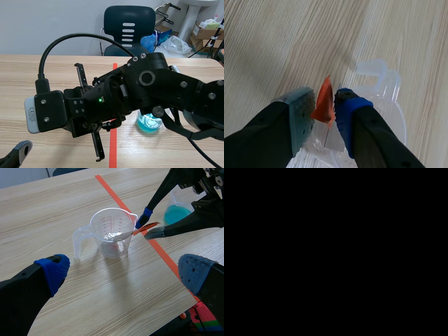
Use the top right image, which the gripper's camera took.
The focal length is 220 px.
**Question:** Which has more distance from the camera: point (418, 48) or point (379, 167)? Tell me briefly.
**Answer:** Point (418, 48) is deeper.

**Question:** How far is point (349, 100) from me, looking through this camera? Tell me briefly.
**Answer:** 4.1 inches or so.

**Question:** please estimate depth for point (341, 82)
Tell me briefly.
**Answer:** Its depth is about 11.6 inches.

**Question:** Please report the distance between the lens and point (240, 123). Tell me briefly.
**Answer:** Point (240, 123) sits about 9.1 inches away.

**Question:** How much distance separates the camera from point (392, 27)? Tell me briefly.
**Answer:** Its depth is about 13.7 inches.

